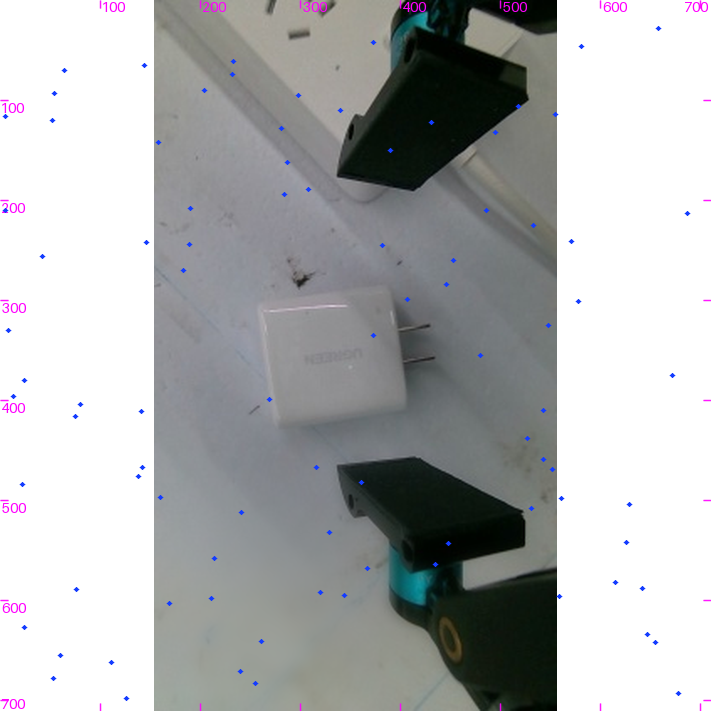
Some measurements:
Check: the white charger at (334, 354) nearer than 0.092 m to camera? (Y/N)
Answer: N
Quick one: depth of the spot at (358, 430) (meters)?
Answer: 0.153 m
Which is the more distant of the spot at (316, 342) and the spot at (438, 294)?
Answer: the spot at (438, 294)
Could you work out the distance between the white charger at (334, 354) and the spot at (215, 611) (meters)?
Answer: 0.118 m
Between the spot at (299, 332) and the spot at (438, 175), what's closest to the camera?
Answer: the spot at (299, 332)
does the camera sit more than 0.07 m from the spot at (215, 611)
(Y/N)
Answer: Y
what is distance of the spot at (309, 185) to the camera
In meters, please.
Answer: 0.153 m
